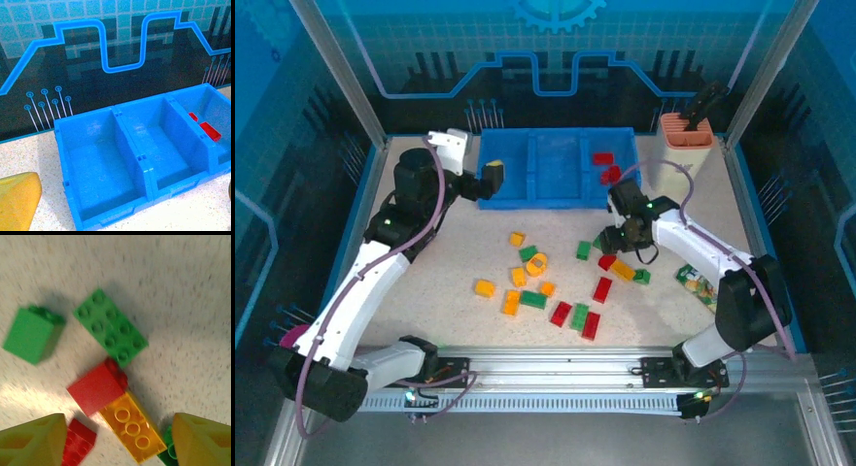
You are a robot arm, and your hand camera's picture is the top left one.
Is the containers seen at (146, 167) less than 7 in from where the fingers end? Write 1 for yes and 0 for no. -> 0
